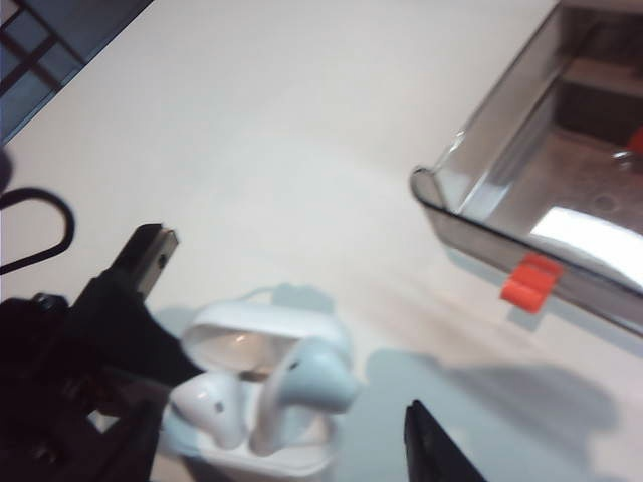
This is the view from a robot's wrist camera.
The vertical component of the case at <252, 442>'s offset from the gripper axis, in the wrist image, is 0.4 inches down.
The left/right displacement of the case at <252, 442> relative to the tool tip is 0.3 inches left.
